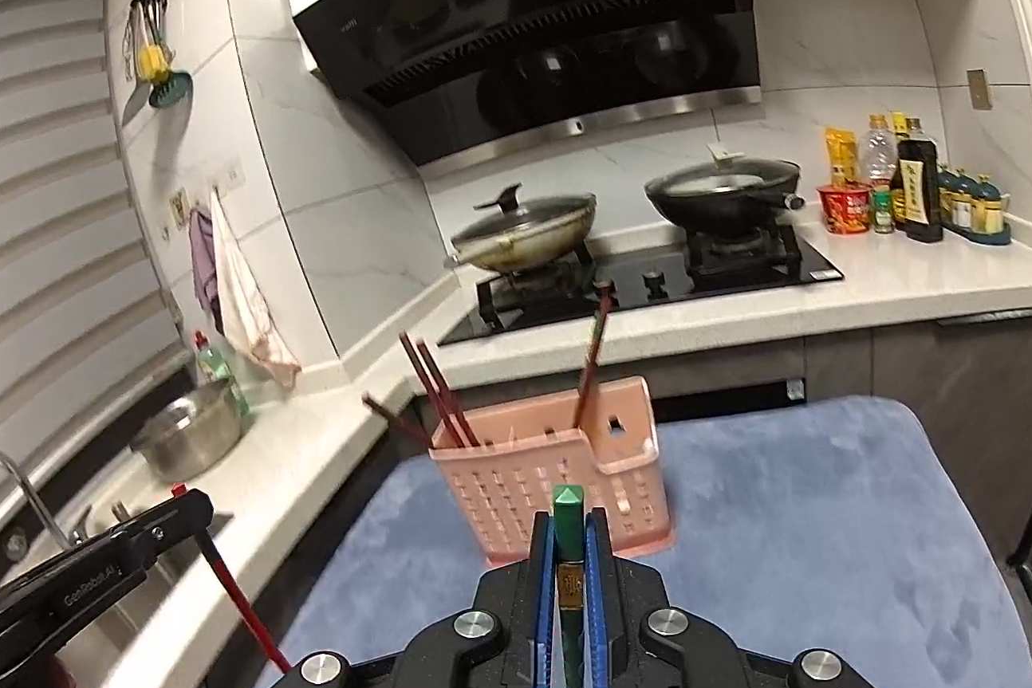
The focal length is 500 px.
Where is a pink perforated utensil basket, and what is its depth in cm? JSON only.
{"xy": [530, 450], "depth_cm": 38.6}
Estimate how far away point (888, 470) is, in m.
0.43
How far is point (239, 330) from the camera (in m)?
0.81
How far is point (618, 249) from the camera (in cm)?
123.6
